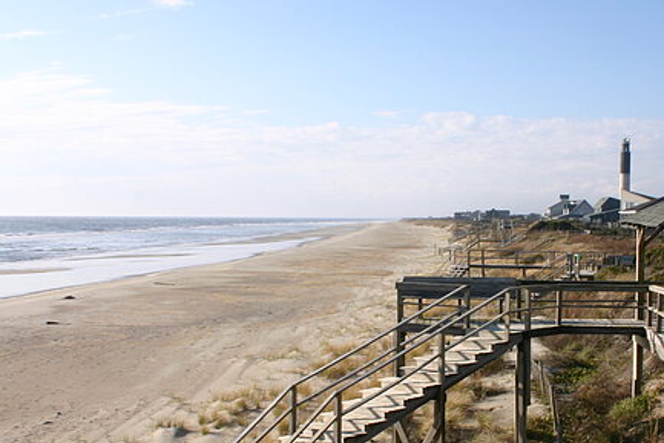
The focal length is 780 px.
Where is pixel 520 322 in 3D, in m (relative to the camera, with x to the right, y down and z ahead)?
(3.64, 1.96, 14.60)

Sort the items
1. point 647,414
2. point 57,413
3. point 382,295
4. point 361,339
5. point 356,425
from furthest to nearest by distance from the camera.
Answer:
point 382,295 → point 361,339 → point 57,413 → point 647,414 → point 356,425

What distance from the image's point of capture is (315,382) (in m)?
18.8

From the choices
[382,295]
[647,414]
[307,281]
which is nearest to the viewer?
[647,414]

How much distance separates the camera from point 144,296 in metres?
39.0

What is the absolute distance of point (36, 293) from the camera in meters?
41.5

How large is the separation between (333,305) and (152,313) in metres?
7.48

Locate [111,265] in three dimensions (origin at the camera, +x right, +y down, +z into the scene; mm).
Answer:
(-16607, 3530, 62154)

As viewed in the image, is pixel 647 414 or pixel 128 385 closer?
pixel 647 414

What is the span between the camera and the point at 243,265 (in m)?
58.9

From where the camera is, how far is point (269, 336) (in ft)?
87.1

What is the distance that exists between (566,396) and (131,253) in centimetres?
6780

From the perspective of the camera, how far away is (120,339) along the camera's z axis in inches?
1051

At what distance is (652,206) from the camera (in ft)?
51.6

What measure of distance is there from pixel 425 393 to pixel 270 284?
33.4 metres

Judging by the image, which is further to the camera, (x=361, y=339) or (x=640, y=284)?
(x=361, y=339)

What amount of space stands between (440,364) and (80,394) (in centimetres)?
1050

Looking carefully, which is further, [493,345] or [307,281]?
[307,281]

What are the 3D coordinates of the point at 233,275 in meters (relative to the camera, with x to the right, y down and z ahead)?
(-6.12, 3.50, 50.72)

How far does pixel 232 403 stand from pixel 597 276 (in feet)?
53.3

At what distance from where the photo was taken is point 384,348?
886 inches

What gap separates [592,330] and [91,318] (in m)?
22.7

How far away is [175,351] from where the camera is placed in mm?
24348
